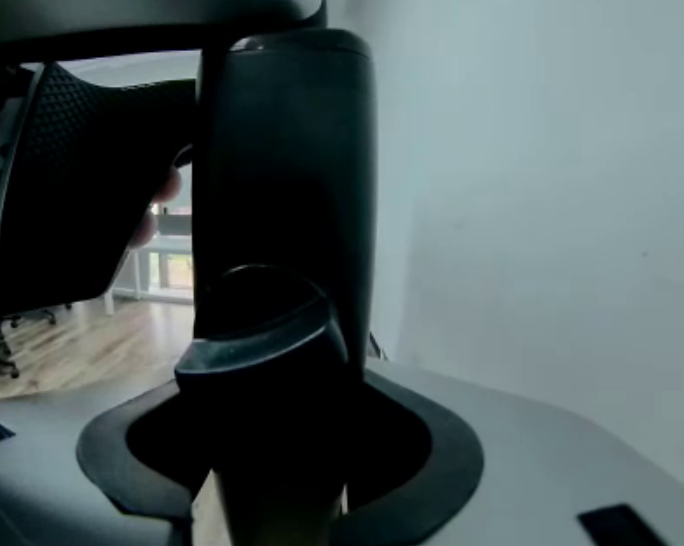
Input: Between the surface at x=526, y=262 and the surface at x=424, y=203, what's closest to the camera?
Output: the surface at x=526, y=262
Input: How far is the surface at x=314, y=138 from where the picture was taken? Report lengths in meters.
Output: about 0.06 metres
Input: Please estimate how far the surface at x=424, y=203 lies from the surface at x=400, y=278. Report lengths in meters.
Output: about 0.56 metres
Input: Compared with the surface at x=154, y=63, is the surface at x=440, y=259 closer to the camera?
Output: yes
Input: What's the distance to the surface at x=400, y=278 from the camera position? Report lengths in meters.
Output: about 1.77 metres
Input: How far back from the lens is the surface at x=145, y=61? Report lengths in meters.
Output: about 1.83 metres
